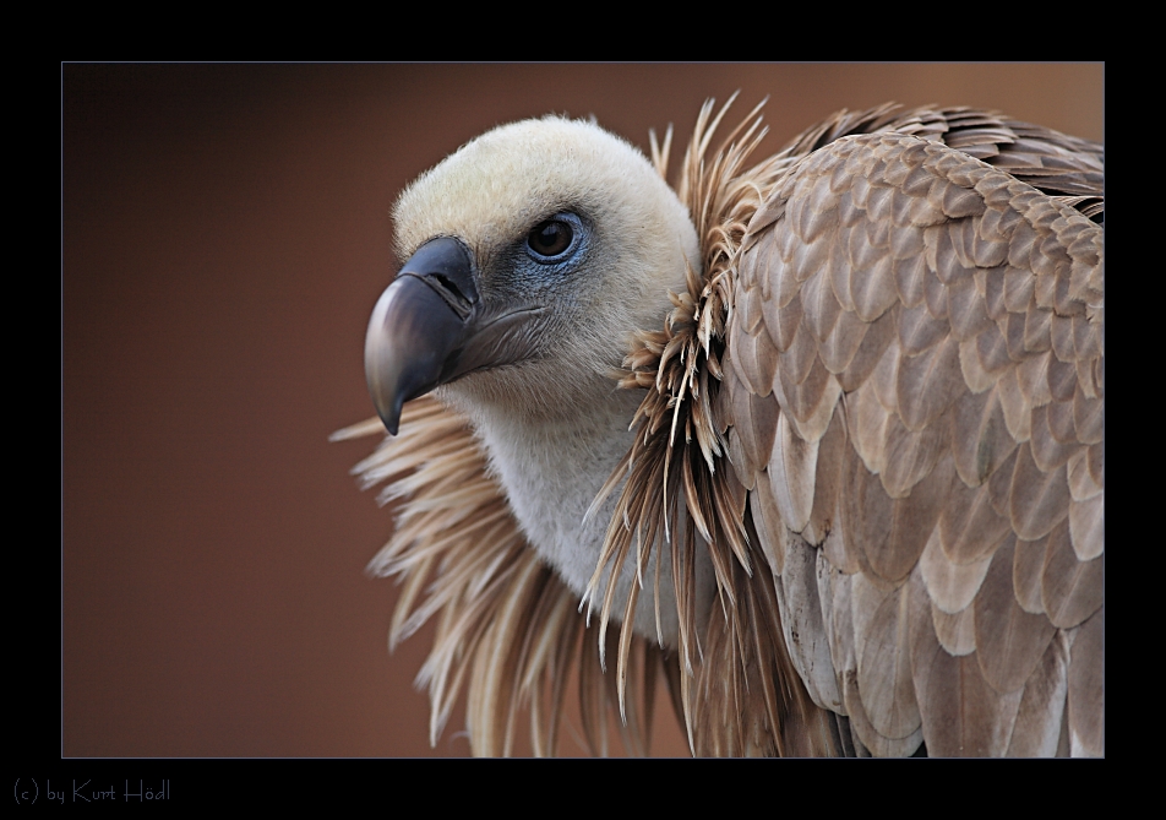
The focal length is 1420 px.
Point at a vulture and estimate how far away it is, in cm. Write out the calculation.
Position in the image: (752, 436)
Edges: (342, 430), (1101, 461)
Span in the image = sqrt((1101 - 342)^2 + (461 - 430)^2) = 760 px
Physical span: about 30.0 cm
Distance = focal length * physical span / span in the image = 1420 * 30.0 / 760 = 56.1 cm
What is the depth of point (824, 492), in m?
0.53
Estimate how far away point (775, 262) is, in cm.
53.7
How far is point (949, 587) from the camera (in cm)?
52.2
